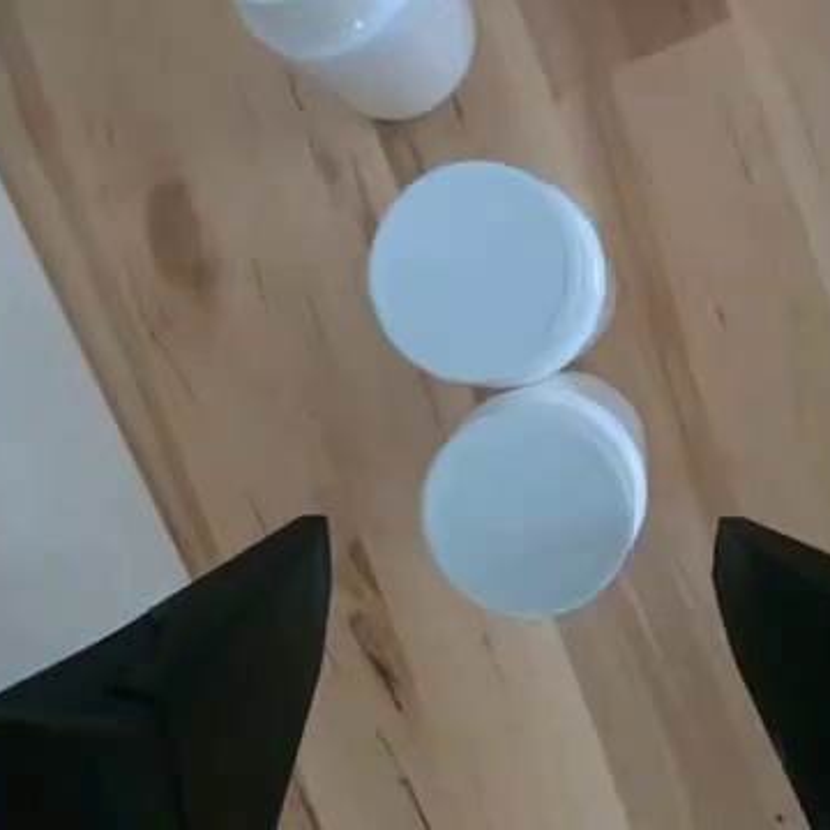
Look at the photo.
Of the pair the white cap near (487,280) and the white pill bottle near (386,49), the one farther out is the white pill bottle.
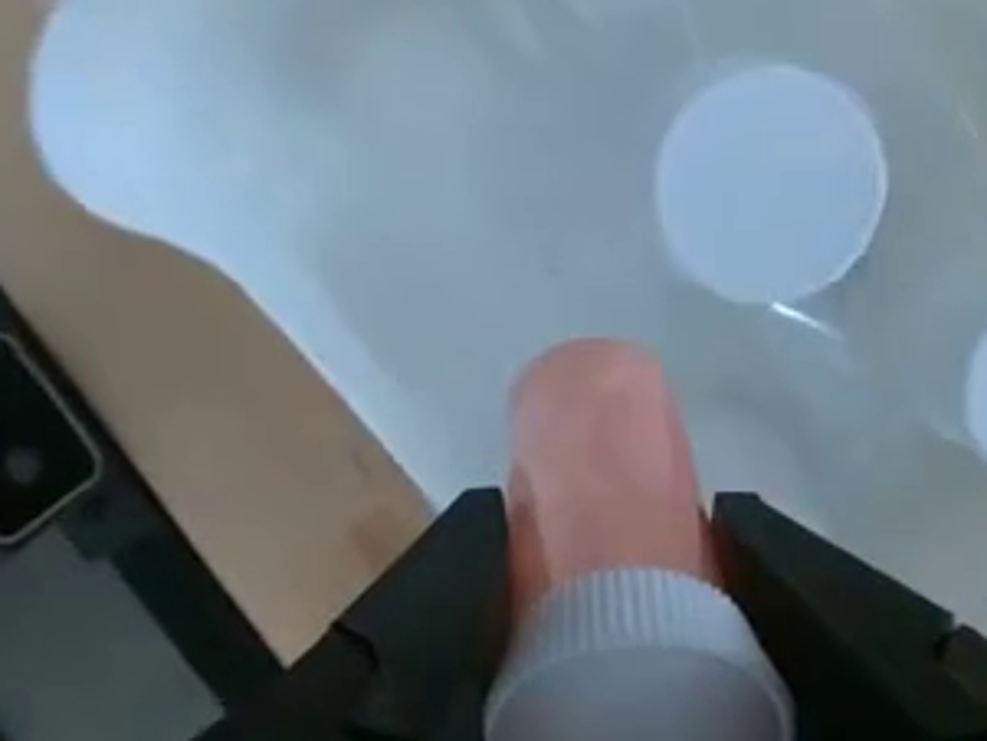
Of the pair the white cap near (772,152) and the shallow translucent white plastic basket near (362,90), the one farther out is the shallow translucent white plastic basket.
